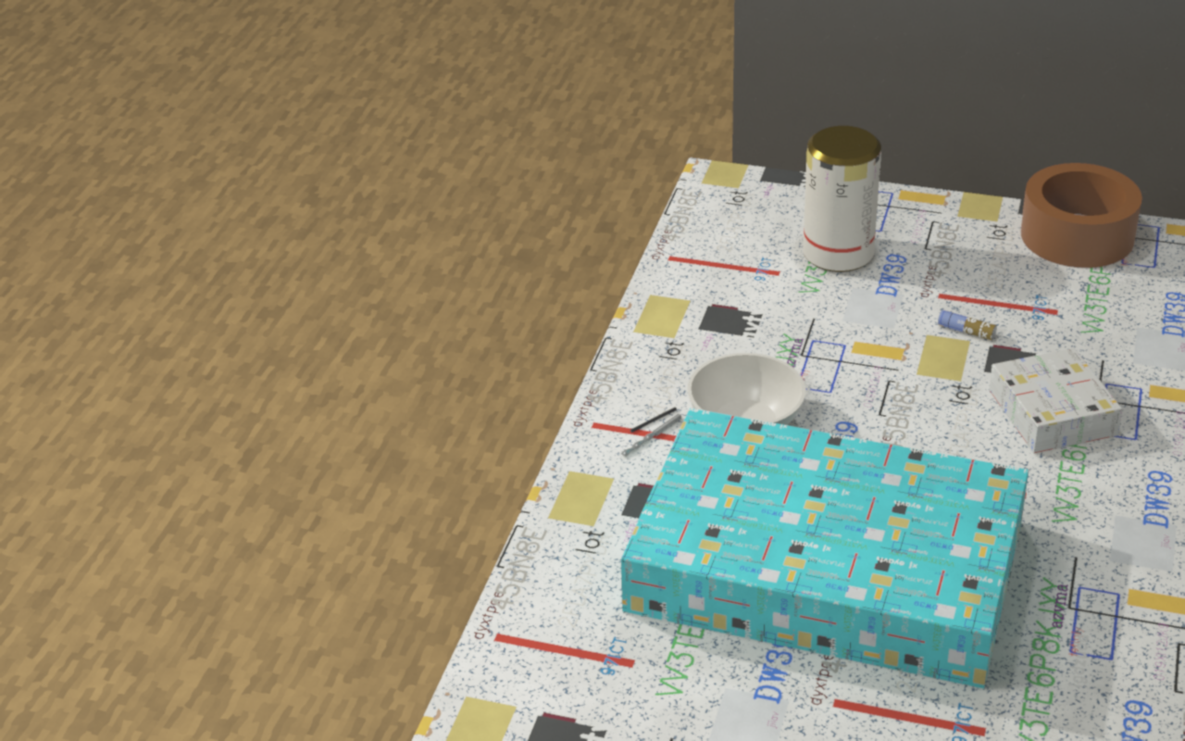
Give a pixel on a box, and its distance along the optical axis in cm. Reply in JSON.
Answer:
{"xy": [1054, 400], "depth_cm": 154.7}

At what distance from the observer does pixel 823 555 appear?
137.6 cm

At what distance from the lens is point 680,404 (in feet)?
5.269

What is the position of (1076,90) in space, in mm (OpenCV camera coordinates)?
(515, -298, 2017)

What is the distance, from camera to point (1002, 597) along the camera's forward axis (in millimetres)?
1372

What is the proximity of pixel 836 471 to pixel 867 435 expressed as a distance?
12.7cm

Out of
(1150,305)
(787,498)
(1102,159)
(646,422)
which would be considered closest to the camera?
(787,498)

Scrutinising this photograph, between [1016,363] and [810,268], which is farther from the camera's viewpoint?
[810,268]

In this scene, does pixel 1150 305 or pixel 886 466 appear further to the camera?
pixel 1150 305

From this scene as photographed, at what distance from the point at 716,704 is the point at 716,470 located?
195 millimetres

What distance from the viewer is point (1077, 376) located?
61.85 inches

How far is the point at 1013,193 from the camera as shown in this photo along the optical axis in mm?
2114

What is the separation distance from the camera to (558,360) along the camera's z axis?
317.4 centimetres

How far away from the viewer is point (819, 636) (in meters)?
1.363

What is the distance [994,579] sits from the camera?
135.1 cm

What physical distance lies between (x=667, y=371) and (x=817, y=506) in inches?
10.49

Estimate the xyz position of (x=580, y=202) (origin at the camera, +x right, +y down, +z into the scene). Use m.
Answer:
(-0.022, -0.315, 3.554)

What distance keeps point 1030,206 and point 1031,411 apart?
11.17 inches
